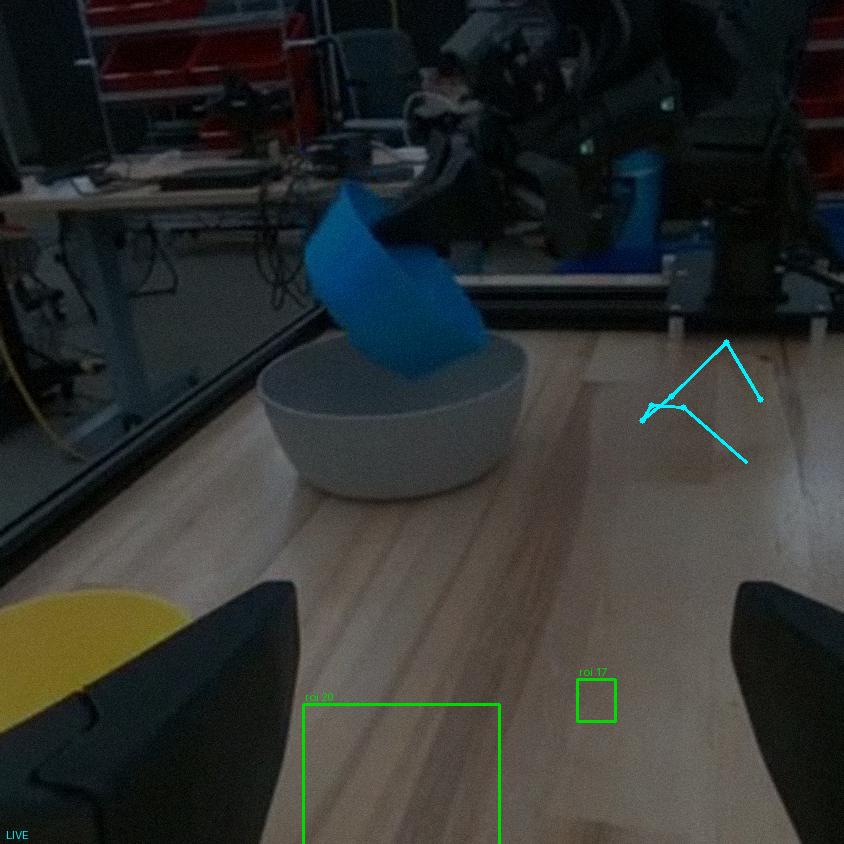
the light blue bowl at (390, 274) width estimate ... 106 mm.
